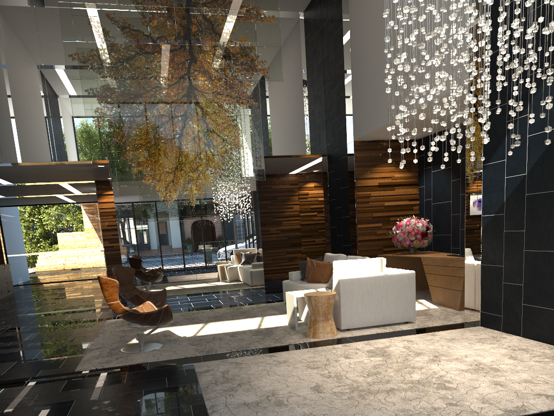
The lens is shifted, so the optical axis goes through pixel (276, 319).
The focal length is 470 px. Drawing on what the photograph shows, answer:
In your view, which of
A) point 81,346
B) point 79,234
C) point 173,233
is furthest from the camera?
point 79,234

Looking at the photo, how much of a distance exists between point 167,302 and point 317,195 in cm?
565

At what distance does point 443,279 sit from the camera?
7.02 m

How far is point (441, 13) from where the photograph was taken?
223 inches

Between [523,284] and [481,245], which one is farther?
[481,245]

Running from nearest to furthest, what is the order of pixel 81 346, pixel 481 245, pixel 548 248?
pixel 548 248, pixel 481 245, pixel 81 346

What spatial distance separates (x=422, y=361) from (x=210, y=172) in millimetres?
5605

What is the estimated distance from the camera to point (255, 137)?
8.43 meters

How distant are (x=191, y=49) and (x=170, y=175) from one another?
211 cm

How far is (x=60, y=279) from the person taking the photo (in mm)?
17272

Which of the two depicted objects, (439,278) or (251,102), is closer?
(439,278)

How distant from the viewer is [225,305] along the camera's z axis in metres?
8.73

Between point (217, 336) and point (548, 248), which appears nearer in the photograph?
point (548, 248)

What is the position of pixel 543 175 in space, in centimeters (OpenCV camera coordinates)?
(255, -139, 446)

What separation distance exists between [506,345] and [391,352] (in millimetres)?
1152

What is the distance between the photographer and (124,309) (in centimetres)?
526

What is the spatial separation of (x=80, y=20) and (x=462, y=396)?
807 centimetres

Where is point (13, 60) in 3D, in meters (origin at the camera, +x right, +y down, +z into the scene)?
(-4.58, -4.50, 8.10)

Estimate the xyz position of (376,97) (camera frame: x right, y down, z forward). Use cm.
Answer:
(159, -356, 745)

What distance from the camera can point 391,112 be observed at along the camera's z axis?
705 cm

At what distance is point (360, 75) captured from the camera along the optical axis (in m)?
7.92

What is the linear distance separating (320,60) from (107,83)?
167 inches

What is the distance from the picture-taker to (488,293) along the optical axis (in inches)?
212
